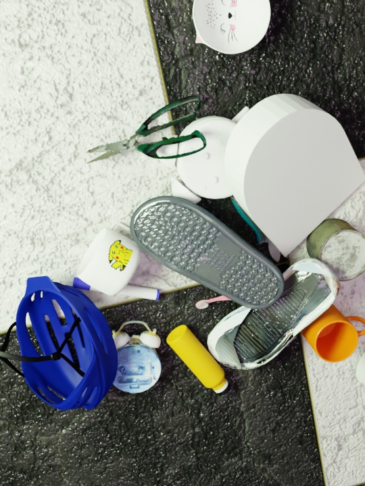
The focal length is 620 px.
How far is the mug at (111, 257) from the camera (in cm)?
97.8
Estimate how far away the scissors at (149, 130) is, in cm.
94.8
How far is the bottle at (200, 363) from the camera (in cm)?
107.9
